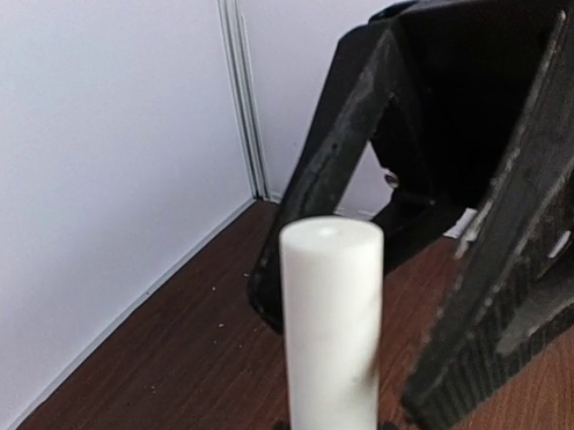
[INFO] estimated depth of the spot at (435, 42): 3.6 inches
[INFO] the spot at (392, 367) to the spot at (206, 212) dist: 19.0 inches
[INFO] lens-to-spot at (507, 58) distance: 3.1 inches
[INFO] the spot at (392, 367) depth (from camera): 17.5 inches
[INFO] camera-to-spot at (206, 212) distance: 30.5 inches
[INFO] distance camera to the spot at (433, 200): 4.5 inches
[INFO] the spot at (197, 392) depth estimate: 17.8 inches
